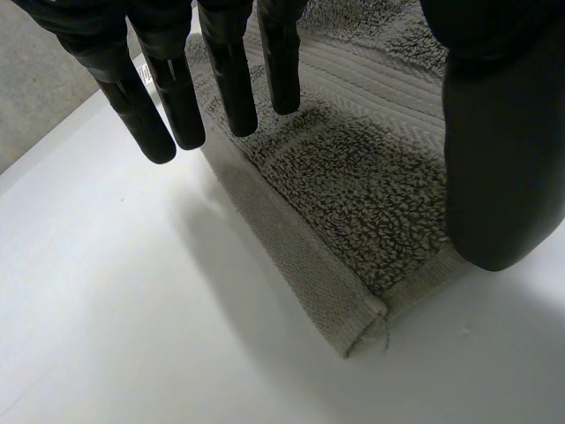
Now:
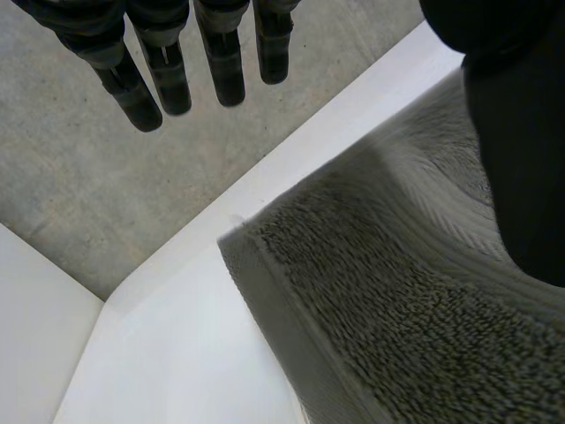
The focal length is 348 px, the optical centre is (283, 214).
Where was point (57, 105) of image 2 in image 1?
out of view
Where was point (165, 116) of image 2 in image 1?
[19, 10]
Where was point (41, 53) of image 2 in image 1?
out of view
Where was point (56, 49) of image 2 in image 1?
out of view
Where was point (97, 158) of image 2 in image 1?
out of view
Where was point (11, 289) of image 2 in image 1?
out of view
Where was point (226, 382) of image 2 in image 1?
[93, 185]
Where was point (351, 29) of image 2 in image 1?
out of view
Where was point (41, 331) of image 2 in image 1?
out of view
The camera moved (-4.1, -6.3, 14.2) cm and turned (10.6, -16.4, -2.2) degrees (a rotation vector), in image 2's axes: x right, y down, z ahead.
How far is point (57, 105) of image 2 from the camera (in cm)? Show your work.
In image 1: out of view, so can't triangulate
Depth ≈ 45.2 cm
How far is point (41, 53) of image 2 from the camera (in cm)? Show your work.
In image 1: out of view, so can't triangulate
Depth ≈ 43.3 cm
